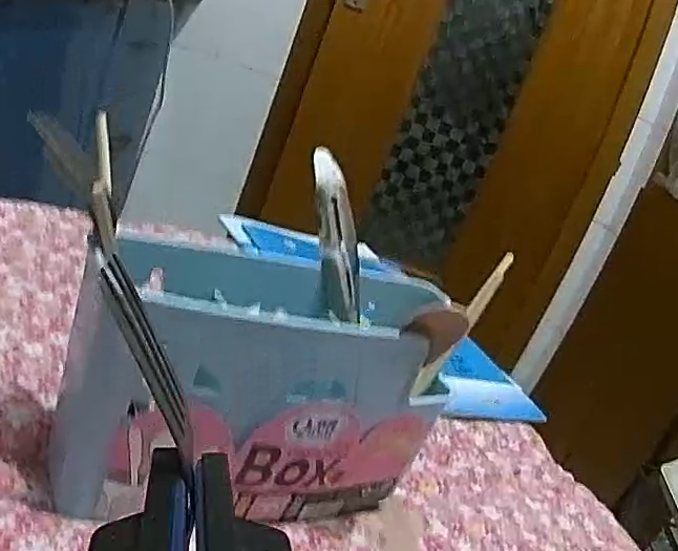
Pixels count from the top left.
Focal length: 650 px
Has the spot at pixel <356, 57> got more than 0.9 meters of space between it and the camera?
yep
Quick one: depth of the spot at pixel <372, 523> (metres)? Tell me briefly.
Roughly 0.33 meters.
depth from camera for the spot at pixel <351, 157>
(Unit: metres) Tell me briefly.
Maybe 1.52 meters.
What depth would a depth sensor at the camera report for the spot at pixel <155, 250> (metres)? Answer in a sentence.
That's 0.28 meters.
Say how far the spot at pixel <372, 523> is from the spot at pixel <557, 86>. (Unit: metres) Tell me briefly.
About 1.42 meters apart.
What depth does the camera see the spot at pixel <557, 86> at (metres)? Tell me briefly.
Depth: 1.49 meters.
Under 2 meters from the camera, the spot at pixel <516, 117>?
yep
